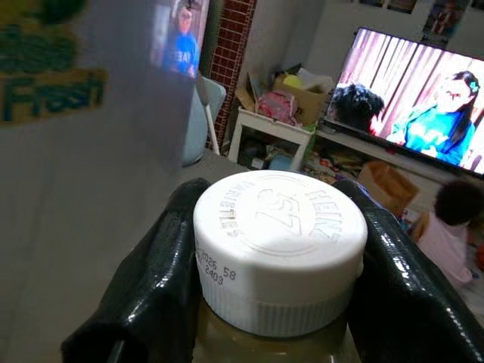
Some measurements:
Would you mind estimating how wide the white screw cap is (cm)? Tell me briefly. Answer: Side to side, the width of the white screw cap is about 3.4 cm.
